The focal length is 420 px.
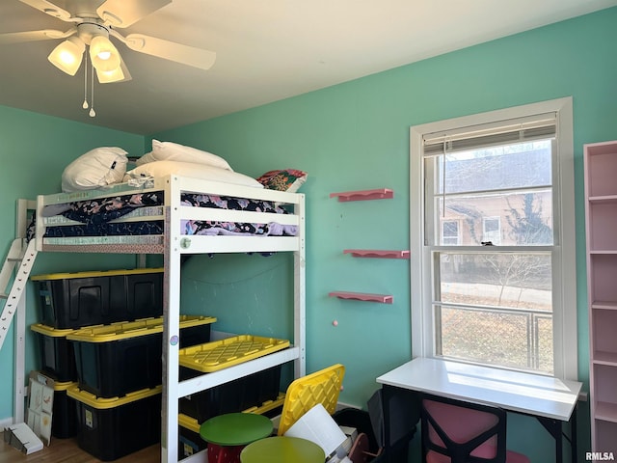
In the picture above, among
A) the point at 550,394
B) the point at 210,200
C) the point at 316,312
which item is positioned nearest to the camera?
the point at 550,394

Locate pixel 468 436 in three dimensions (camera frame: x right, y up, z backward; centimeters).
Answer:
(66, -85, -176)

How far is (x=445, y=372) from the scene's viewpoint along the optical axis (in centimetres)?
211

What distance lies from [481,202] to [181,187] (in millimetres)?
1583

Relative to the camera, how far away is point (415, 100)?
8.14 feet

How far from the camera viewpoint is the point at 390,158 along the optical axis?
256 centimetres

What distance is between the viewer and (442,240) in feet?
7.95

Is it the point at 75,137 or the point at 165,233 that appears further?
the point at 75,137

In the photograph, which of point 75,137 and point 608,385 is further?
point 75,137

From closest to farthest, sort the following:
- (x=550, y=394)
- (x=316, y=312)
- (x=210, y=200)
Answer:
(x=550, y=394)
(x=210, y=200)
(x=316, y=312)

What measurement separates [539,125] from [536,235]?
55 centimetres

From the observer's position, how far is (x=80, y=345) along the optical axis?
2.72 meters

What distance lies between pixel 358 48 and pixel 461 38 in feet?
1.75

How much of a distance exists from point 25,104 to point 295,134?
2.02 m

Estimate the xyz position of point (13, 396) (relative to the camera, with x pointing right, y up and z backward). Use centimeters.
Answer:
(-217, -122, -312)

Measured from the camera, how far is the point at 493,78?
222 centimetres

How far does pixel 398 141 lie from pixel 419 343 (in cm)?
119

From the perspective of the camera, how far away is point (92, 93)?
265cm

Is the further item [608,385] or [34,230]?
[34,230]

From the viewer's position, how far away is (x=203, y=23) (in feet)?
6.65

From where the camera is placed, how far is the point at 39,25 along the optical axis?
2.00 meters

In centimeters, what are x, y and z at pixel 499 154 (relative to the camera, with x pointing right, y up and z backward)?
(102, 41, -227)

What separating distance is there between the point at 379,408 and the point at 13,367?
2771mm
